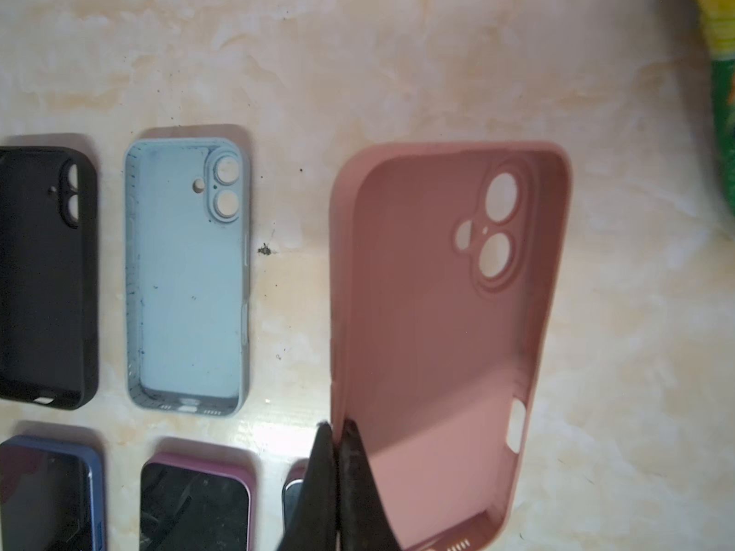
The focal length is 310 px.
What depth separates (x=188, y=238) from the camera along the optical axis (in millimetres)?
175

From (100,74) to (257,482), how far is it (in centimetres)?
25.2

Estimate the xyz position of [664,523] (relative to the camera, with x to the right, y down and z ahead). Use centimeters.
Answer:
(15.4, 12.1, 18.6)

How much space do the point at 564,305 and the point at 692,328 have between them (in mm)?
61

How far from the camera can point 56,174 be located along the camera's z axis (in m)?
0.168

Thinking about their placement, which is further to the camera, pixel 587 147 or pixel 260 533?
pixel 260 533

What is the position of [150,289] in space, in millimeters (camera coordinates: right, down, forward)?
(-134, 8, 179)

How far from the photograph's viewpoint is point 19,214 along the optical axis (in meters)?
0.171

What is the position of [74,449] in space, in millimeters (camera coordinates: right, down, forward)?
(-184, 103, 181)

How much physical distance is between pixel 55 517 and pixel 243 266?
198 mm

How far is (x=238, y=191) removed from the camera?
17.1 cm

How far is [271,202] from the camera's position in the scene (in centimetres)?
17.3

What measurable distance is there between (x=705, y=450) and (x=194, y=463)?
0.910 feet

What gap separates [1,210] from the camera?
0.170m

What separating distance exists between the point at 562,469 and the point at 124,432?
0.858 feet

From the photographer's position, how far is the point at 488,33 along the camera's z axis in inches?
6.39

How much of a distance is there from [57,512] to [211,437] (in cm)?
11.2

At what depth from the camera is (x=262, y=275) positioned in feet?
0.580

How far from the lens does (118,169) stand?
17.2 centimetres
